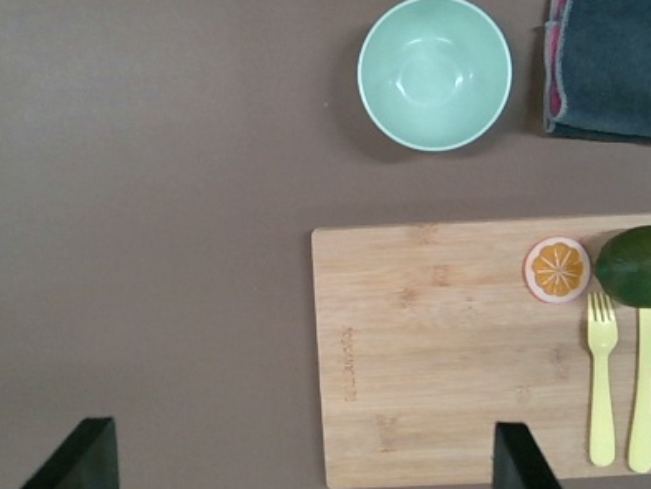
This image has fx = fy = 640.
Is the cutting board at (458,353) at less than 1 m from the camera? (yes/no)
Yes.
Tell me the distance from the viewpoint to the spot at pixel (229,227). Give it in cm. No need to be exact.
The spot at pixel (229,227) sits about 57 cm away.
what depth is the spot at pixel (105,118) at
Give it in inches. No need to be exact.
Looks like 22 in.
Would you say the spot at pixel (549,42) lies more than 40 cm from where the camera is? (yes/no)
Yes.
